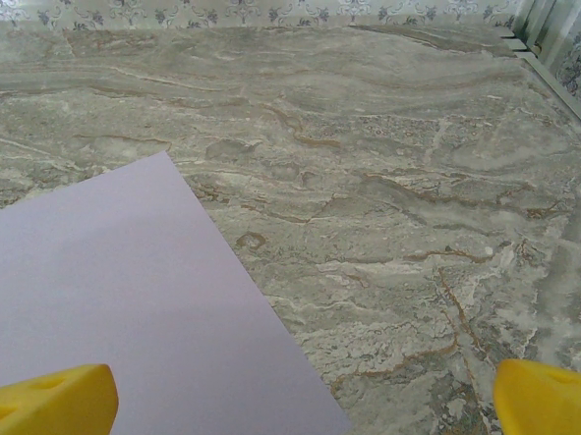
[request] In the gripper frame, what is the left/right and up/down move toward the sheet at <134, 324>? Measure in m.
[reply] Left by 0.075 m, down by 0.036 m.
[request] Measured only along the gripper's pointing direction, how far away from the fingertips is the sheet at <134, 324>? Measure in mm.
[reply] 68 mm.
